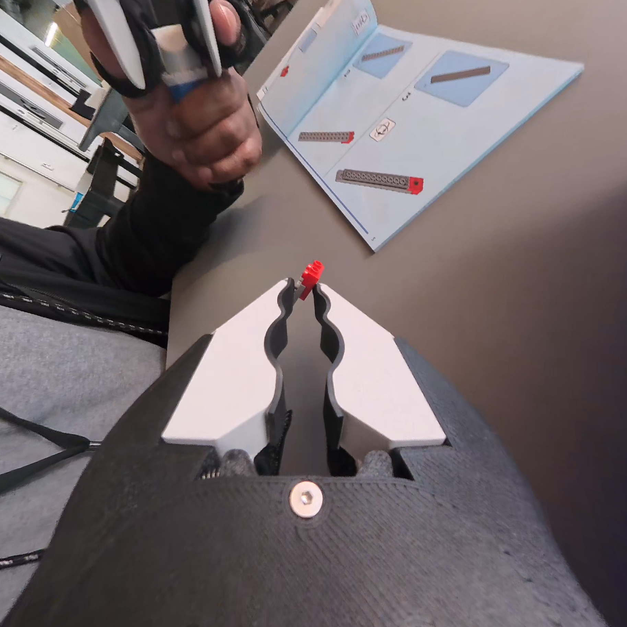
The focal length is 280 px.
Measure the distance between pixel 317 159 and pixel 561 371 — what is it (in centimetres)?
22.8

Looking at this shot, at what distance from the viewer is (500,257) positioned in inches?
5.16

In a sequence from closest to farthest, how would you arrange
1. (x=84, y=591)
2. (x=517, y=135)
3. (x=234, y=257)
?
(x=84, y=591) → (x=517, y=135) → (x=234, y=257)

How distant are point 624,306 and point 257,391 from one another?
131 millimetres

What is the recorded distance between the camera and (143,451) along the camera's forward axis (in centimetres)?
6.0

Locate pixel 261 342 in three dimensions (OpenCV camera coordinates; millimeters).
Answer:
(-18, 10, 92)

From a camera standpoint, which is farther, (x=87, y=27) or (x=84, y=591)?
(x=87, y=27)

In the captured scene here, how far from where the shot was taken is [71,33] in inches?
66.30

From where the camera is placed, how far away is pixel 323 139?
0.25 metres

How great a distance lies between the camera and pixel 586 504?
0.09 meters

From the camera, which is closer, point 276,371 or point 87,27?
point 276,371

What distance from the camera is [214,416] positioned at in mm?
69

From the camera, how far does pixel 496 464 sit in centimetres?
6.2

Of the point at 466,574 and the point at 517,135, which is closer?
the point at 466,574

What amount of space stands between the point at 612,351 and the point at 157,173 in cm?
33.7

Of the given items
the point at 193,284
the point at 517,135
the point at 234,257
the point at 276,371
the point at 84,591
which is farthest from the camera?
the point at 193,284

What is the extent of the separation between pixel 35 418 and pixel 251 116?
1.012 feet

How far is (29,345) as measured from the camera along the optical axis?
0.25m

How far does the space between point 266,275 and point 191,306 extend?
122 millimetres

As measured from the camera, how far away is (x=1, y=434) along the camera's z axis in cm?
20.7

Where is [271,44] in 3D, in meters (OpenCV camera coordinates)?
(-0.065, -0.413, 0.415)

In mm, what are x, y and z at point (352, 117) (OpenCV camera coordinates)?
(32, -165, 231)

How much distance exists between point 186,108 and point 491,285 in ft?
0.76
